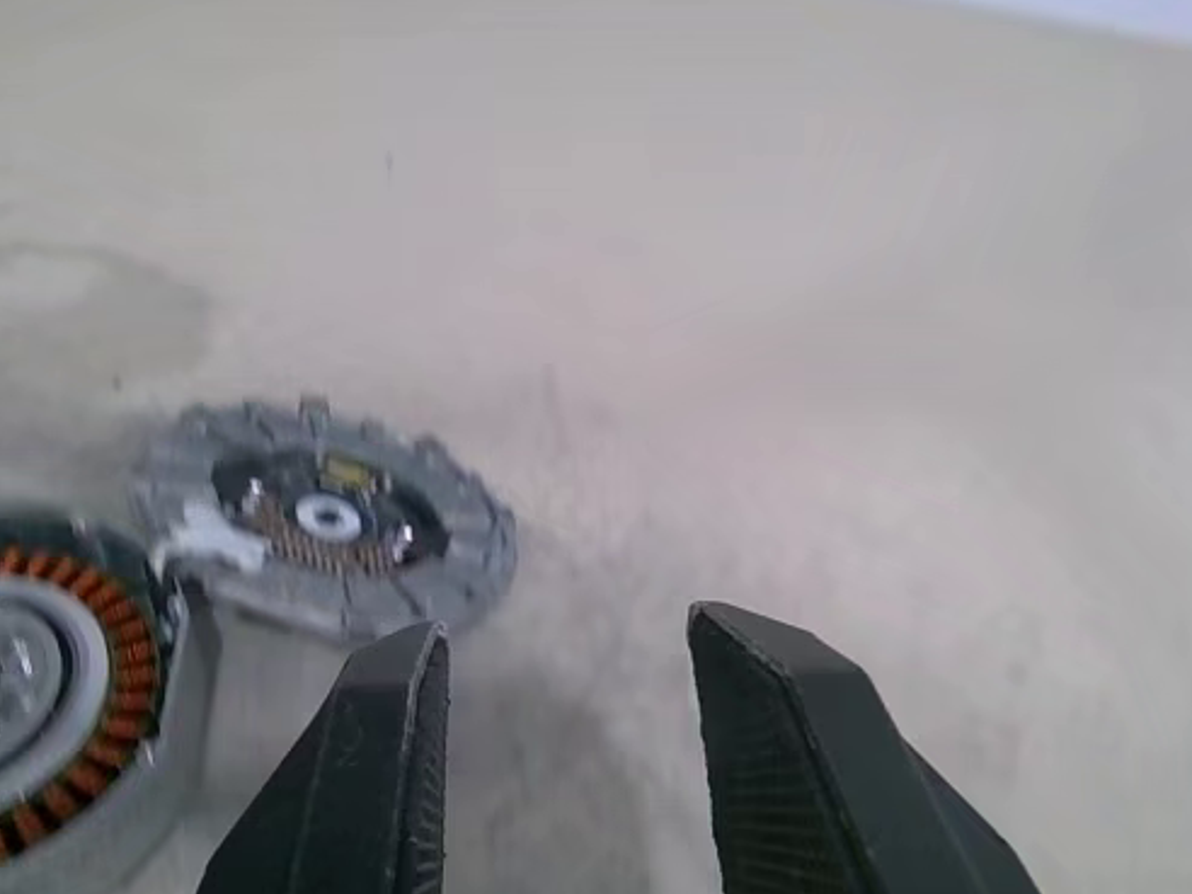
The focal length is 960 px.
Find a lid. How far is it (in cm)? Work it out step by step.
Position in the image: (325, 522)
Edge pixels: (145, 457), (507, 583)
Apparent size = √((507 − 145)² + (583 − 457)²) = 383 px
True size ≈ 8.0 cm
Depth = focal length × true size ÷ apparent size = 960 × 8.0 ÷ 383 = 20.1 cm
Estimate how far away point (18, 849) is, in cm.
14.1
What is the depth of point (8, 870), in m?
0.137
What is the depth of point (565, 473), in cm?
24.4
